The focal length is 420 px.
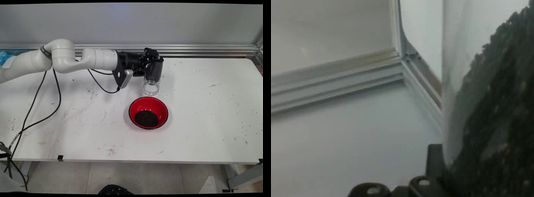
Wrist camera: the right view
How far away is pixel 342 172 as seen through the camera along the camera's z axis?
0.73 m

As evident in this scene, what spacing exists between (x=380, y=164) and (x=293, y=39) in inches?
19.40

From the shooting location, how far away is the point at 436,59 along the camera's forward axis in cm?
65.3

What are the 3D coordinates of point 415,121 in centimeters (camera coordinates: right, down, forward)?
(2.5, 4.6, 83.3)

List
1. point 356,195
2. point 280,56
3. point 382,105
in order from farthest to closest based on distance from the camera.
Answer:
1. point 280,56
2. point 382,105
3. point 356,195

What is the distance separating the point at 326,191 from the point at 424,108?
0.26 meters

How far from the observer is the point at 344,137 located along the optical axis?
797 millimetres

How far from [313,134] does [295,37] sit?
0.38 metres

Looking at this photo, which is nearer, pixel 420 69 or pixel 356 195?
pixel 356 195

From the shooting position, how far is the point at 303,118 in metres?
0.84

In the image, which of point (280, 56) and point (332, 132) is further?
point (280, 56)

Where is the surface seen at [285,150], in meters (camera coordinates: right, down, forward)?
(-0.206, 0.093, 0.772)

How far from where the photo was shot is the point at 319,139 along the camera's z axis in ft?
2.60

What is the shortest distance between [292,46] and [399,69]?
302 mm

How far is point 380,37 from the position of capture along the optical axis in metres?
1.10

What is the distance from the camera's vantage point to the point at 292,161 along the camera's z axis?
2.466 feet

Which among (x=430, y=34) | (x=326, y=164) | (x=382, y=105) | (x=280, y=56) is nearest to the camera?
(x=430, y=34)

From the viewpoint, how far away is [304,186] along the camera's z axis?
70.9cm

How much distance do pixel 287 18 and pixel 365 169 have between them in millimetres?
599

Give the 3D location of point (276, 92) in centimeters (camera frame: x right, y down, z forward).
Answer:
(-24.1, -1.2, 83.2)

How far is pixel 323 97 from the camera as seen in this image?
2.862ft
